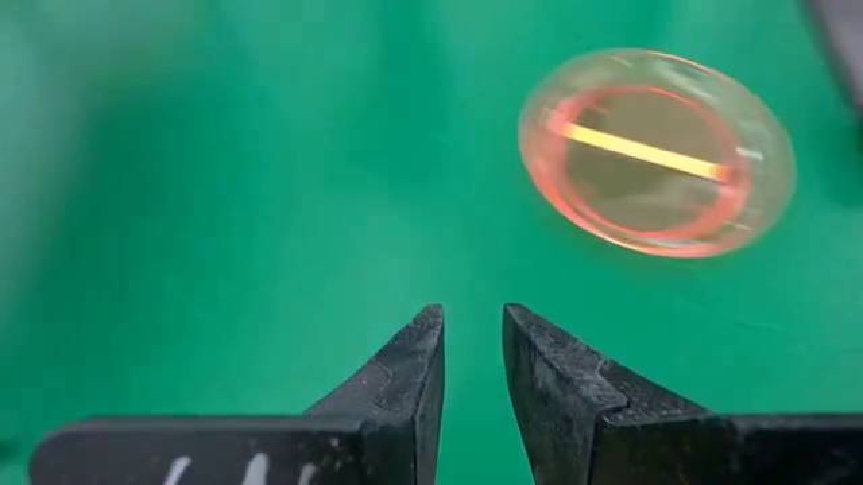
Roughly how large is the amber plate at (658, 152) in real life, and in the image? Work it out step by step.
Actual size ~ 18.2 cm
Edges: (528, 100), (782, 206)
Size in the image = sqrt((782 - 528)**2 + (206 - 100)**2) = 275 px
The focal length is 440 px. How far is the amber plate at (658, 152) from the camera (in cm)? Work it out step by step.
Depth = focal length * actual size / size in the image = 440 * 18.2 / 275 = 29.1 cm
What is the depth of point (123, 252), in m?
0.27
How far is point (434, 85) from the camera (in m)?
0.32
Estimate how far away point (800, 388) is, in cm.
23.9
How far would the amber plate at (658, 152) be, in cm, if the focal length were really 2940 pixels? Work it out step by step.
Depth = focal length * actual size / size in the image = 2940 * 18.2 / 275 = 194.6 cm
